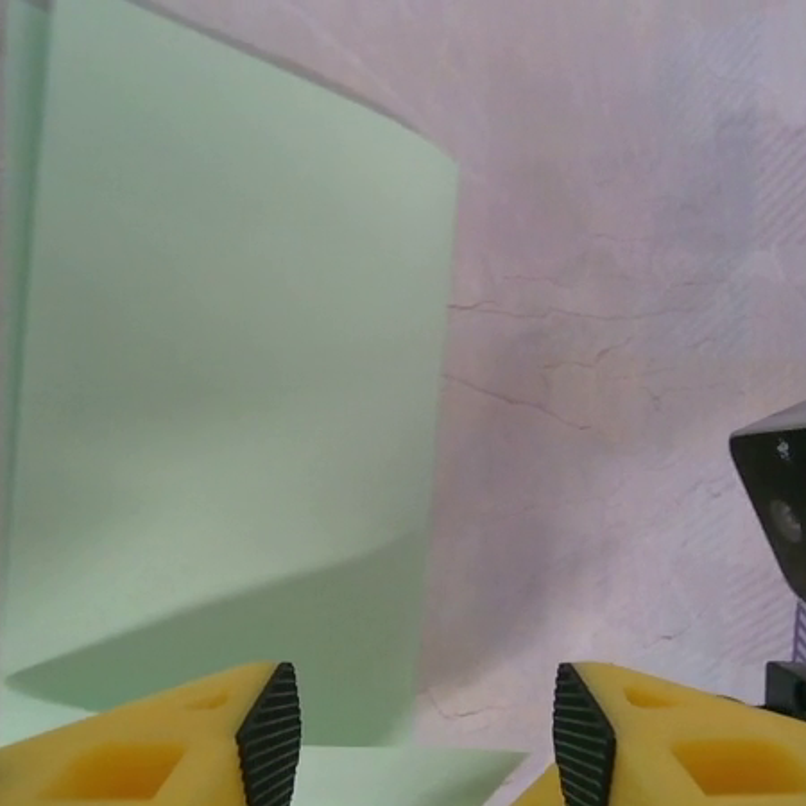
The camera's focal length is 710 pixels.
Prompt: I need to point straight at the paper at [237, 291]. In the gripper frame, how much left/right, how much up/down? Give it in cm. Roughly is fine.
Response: Left 3 cm, then up 4 cm.

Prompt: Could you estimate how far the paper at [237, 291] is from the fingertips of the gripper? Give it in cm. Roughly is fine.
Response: 8 cm.

